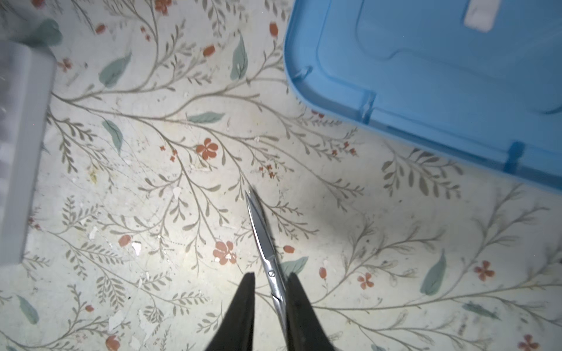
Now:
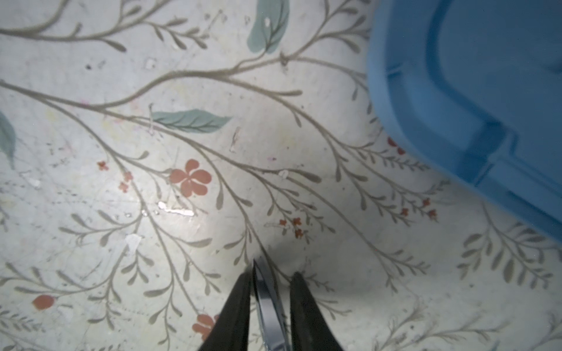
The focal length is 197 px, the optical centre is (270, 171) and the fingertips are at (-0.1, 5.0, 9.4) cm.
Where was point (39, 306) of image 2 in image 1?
[121, 243]
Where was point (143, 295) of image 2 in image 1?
[182, 229]
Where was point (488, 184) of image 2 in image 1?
[374, 123]
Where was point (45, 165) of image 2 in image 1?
[135, 152]
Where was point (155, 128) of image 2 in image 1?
[188, 124]
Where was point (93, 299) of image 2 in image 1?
[153, 235]
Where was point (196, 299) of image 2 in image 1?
[214, 230]
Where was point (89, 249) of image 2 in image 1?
[152, 200]
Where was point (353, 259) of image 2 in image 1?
[310, 189]
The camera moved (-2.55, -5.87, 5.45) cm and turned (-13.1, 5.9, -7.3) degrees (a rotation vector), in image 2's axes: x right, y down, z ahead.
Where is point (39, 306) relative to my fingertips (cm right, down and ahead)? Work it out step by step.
Same point in image 1: (121, 243)
Lens distortion: small
Corrected for the turn = (121, 243) rotated by (13.1, -5.9, 7.3) degrees = (89, 178)
Parallax in y = 178 − 306 = -128 px
Pixels from centre = 178 − 171 = 7 px
Depth = (focal length × move down − pixels from centre × move ahead) / parallax = (197 × (-5.87) − 7 × 5.45) / (-128) = (-1156.39 − 38.15) / (-128) = -1194.54 / (-128) = 9.3 cm
Right of the camera ≈ -11.0 cm
Down from the camera ≈ 6.0 cm
Offset = (right, down, depth) − fingertips = (-11.0, 6.0, 9.3) − (-0.1, 5.0, 9.4) = (-10.9, 1.0, -0.1) cm
Between the fingers? no
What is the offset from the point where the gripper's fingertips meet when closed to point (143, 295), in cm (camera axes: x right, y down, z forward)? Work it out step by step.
Same point in image 1: (182, 229)
Lens distortion: small
Corrected for the turn = (182, 229) rotated by (13.1, -5.9, 7.3) degrees = (156, 171)
Parallax in y = 171 − 295 = -124 px
Pixels from centre = 171 − 171 = 0 px
Depth = (focal length × move down − pixels from centre × move ahead) / parallax = (197 × (-5.87) − 0 × 5.45) / (-124) = (-1156.39 − 0) / (-124) = -1156.39 / (-124) = 9.3 cm
Right of the camera ≈ -6.0 cm
Down from the camera ≈ 5.5 cm
Offset = (right, down, depth) − fingertips = (-6.0, 5.5, 9.3) − (-0.1, 5.0, 9.4) = (-5.9, 0.5, -0.1) cm
Between the fingers? no
